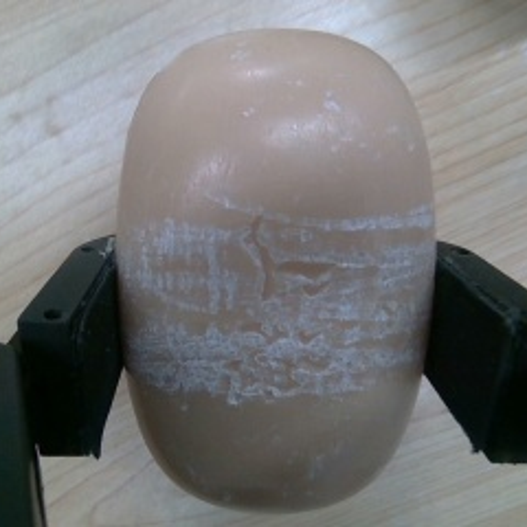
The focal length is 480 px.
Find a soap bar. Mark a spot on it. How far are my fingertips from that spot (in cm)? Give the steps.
Where the fingertips would meet: pixel (262, 272), depth ≈ 11.2 cm
Soap bar: pixel (275, 238), depth ≈ 6.3 cm
Ahead = object depth - fingertip depth = 6.3 - 11.2 = -4.9 cm
Right of the fingertips ≈ -0.3 cm
Down from the fingertips ≈ -0.5 cm
Straight-line distance = √(ahead² + right² + down²) = √((-4.9)² + (-0.3)² + (-0.5)²) = 4.9 cm
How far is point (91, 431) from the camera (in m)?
0.07
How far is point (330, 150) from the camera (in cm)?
6.2
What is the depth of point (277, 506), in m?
0.08
